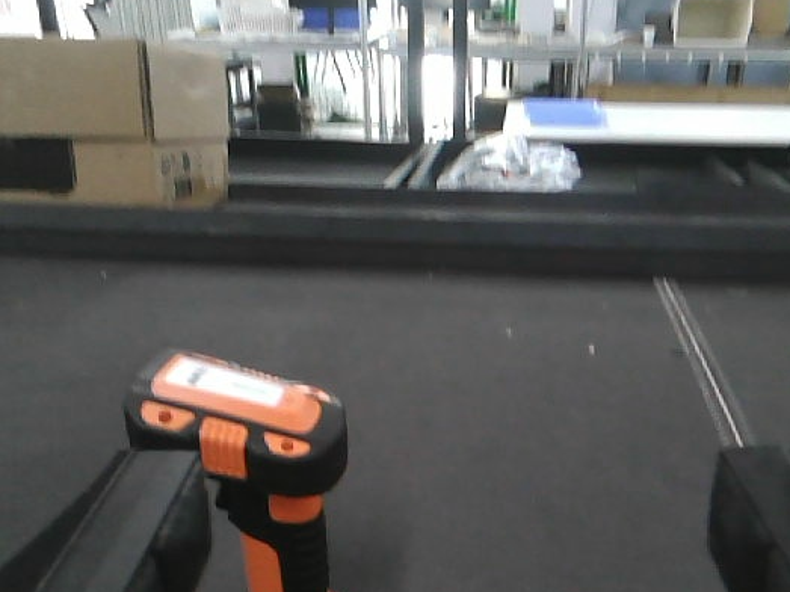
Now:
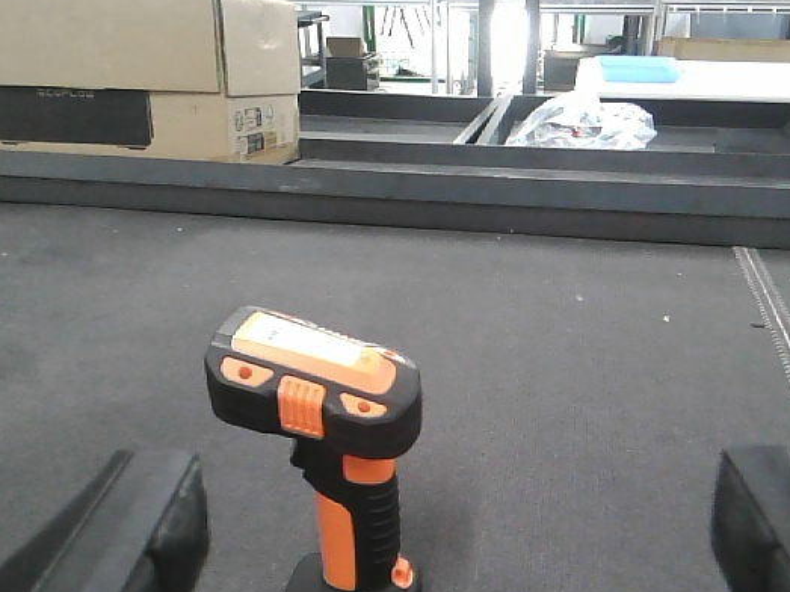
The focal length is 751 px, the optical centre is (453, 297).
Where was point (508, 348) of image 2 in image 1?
[439, 382]
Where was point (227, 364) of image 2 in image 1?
[146, 409]
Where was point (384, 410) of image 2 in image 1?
[308, 448]
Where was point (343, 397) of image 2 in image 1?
[266, 437]
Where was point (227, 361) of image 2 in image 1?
[146, 406]
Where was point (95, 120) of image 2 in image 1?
[16, 166]
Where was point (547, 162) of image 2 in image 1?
[476, 204]
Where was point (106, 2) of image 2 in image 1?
[30, 53]
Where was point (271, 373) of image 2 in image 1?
[192, 416]
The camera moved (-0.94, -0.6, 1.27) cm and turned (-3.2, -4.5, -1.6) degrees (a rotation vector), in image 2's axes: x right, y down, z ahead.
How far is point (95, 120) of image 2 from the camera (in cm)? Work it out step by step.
Same point in image 1: (16, 166)
Lens distortion: small
With the camera's turn undone = (16, 166) rotated by (3.2, 4.5, 1.6) degrees = (91, 118)
Shift in x = 91 - 95 = -4 px, too small to triangulate
Estimated depth ≈ 101.7 cm
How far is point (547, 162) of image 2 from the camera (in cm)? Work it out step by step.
Same point in image 1: (476, 204)
Lens distortion: small
With the camera's turn undone = (476, 204) rotated by (3.2, 4.5, 1.6) degrees = (539, 162)
Shift in x = 539 - 547 = -8 px, too small to triangulate
Estimated depth ≈ 115.1 cm
